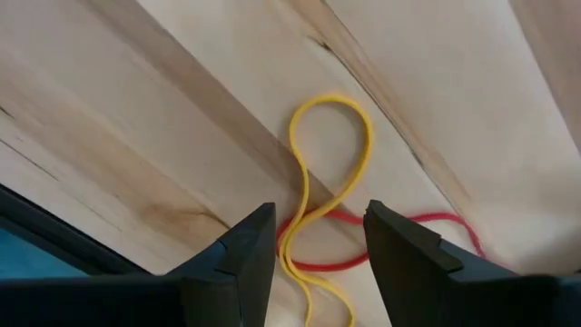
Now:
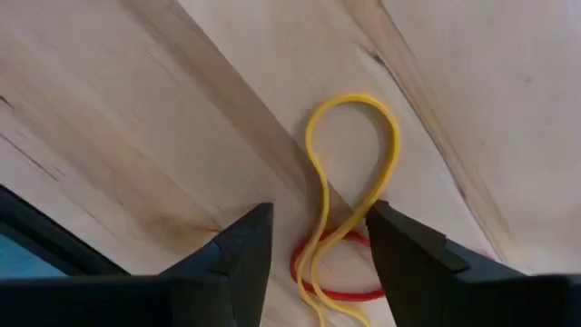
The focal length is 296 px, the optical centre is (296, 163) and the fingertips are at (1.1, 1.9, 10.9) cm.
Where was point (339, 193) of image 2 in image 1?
[318, 179]
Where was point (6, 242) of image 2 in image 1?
[11, 236]
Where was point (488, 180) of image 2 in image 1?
[442, 149]
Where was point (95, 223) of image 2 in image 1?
[94, 215]
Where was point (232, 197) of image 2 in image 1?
[220, 185]
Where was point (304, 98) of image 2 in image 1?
[280, 99]
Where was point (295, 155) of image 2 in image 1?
[276, 149]
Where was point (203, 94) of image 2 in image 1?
[185, 97]
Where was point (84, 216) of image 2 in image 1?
[83, 209]
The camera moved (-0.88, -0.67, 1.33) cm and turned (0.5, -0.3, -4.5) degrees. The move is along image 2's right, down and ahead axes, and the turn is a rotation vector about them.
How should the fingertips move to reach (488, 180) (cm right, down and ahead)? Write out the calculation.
Same point in image 1: (442, 149)
Lens distortion: small
Without the rotation = (442, 149) rotated by (-0.5, 0.3, 4.5) degrees = (444, 163)
Parallax in x = 444 − 488 = -44 px
Pixels from centre = 444 − 296 = 148 px
Depth = (focal length × move right − pixels from centre × move ahead) / parallax = (296 × (-0.88) − 148 × 1.33) / (-44) = (-260.48 − 196.84) / (-44) = -457.32 / (-44) = 10.4 cm
Right of the camera = (x − centre x) × depth / focal length = (488 − 296) × 10.4 / 296 = 6.7 cm
Down from the camera = (y − centre y) × depth / focal length = (180 − 163) × 10.4 / 296 = 0.6 cm
Offset = (right, down, depth) − fingertips = (6.7, 0.6, 10.4) − (1.1, 1.9, 10.9) = (5.6, -1.3, -0.5) cm
Between the fingers? no
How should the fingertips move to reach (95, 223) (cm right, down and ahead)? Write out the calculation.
Same point in image 1: (94, 215)
Lens distortion: small
Without the rotation = (94, 215) rotated by (-0.5, 0.3, 4.5) degrees = (92, 202)
Parallax in y = 202 − 223 = -21 px
Pixels from centre = 202 − 163 = 39 px
Depth = (focal length × move down − pixels from centre × move ahead) / parallax = (296 × (-0.67) − 39 × 1.33) / (-21) = (-198.32 − 51.87) / (-21) = -250.19 / (-21) = 11.9 cm
Right of the camera = (x − centre x) × depth / focal length = (95 − 296) × 11.9 / 296 = -8.1 cm
Down from the camera = (y − centre y) × depth / focal length = (223 − 163) × 11.9 / 296 = 2.4 cm
Offset = (right, down, depth) − fingertips = (-8.1, 2.4, 11.9) − (1.1, 1.9, 10.9) = (-9.2, 0.5, 1.0) cm
Between the fingers? no
